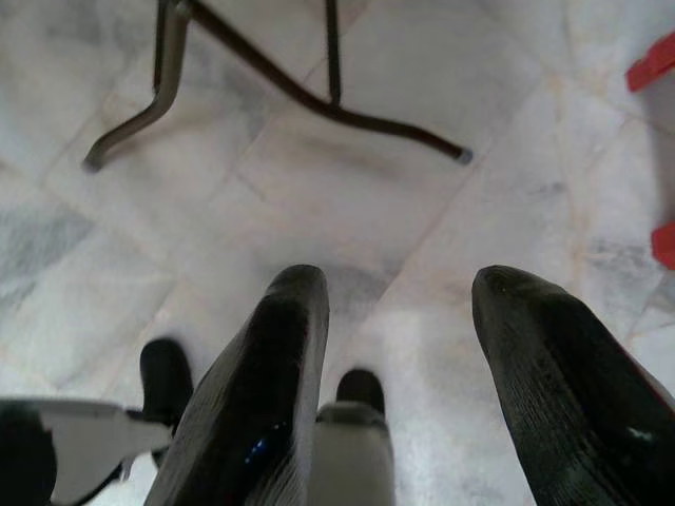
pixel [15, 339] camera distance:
68.0 cm
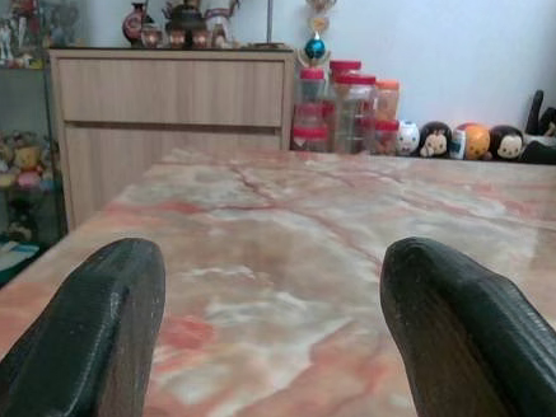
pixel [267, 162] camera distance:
82.8 cm
